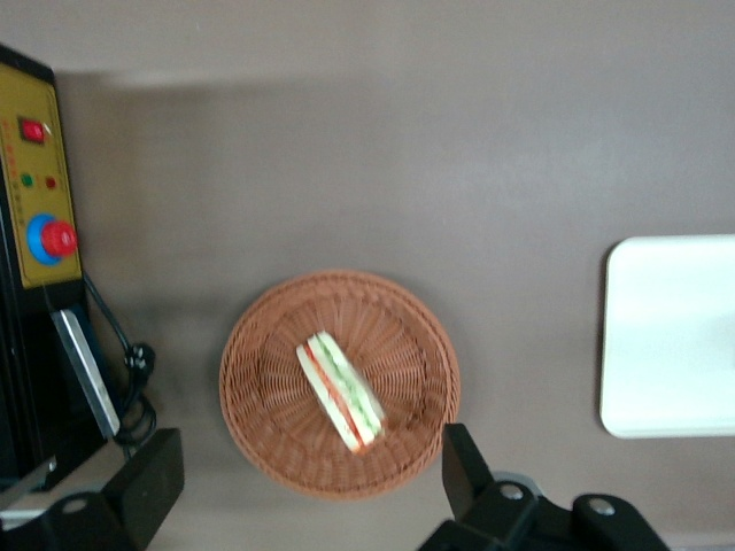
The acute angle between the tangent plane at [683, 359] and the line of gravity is 88 deg.
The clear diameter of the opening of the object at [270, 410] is 27.2 centimeters.
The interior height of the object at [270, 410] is 4.1 centimeters.
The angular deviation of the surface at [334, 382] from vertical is 50 deg.
